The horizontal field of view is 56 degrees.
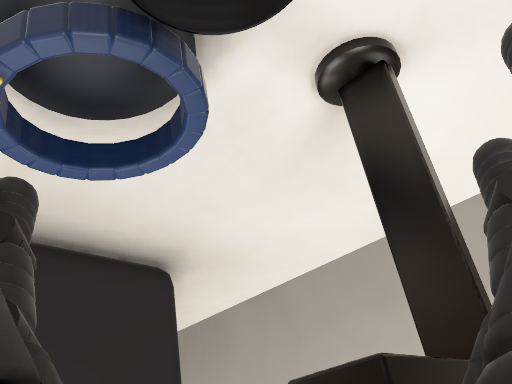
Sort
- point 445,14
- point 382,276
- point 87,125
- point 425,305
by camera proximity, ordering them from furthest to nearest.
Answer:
1. point 382,276
2. point 87,125
3. point 445,14
4. point 425,305

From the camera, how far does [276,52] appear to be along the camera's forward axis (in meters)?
0.315

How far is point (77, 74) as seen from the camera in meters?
0.285

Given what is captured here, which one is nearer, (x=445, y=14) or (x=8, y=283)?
(x=8, y=283)

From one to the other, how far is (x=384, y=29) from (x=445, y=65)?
70 mm

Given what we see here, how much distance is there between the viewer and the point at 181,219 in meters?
0.492

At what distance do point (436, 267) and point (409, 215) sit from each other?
1.34 inches

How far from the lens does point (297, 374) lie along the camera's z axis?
111.0 cm

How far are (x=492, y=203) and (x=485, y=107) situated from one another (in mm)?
321

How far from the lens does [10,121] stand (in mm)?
257

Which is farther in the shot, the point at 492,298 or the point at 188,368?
the point at 188,368

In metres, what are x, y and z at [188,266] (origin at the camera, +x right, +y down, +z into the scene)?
(-0.085, 0.094, 0.601)

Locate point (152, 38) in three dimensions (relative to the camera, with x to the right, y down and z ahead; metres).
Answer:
(-0.048, -0.072, 0.224)

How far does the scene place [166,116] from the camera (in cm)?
35.1

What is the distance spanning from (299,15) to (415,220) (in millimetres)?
141

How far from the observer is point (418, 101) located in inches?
15.17

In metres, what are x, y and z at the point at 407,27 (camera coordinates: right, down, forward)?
(0.100, -0.108, 0.314)

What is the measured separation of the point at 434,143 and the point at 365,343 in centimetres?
68.3

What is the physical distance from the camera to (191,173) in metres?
0.421

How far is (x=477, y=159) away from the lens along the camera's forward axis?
14.1 centimetres

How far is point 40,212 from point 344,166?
0.932 feet

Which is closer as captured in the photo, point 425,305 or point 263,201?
point 425,305

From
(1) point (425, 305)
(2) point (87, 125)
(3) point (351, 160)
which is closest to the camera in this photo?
(1) point (425, 305)
